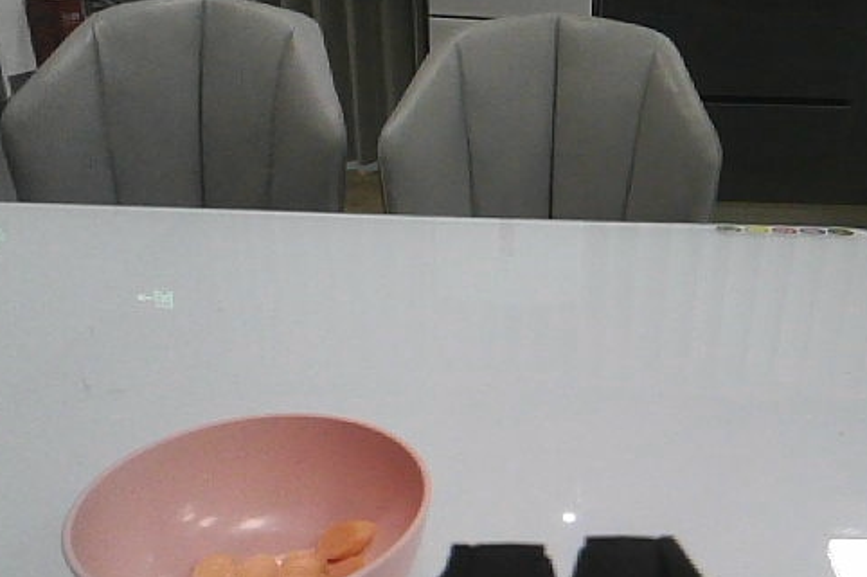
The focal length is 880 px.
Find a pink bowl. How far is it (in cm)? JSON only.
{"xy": [254, 484], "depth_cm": 40.1}
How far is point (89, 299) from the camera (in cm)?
67.7
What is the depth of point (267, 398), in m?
0.55
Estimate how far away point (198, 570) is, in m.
0.38
